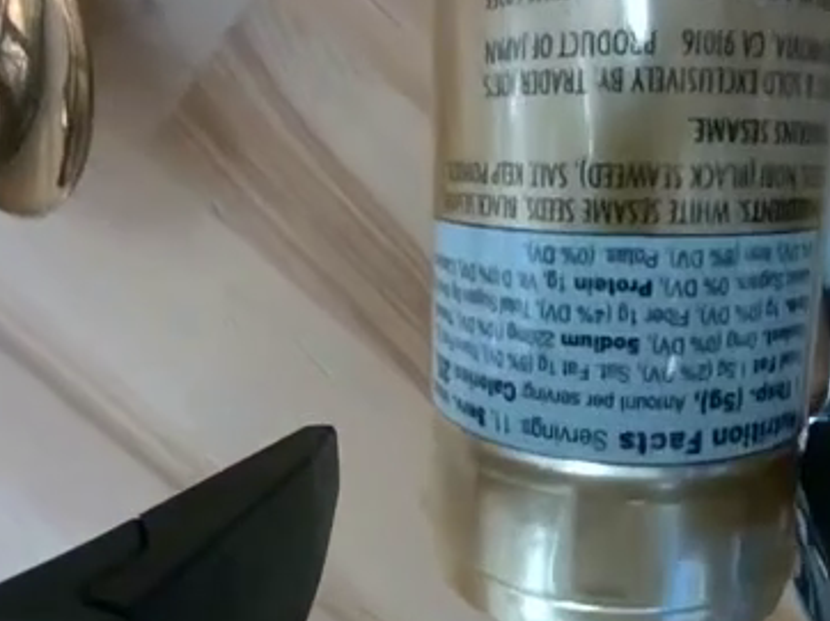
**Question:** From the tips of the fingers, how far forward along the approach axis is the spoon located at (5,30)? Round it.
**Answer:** I'd say 0.04 m.

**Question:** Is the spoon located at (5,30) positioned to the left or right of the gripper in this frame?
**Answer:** I'm going with left.

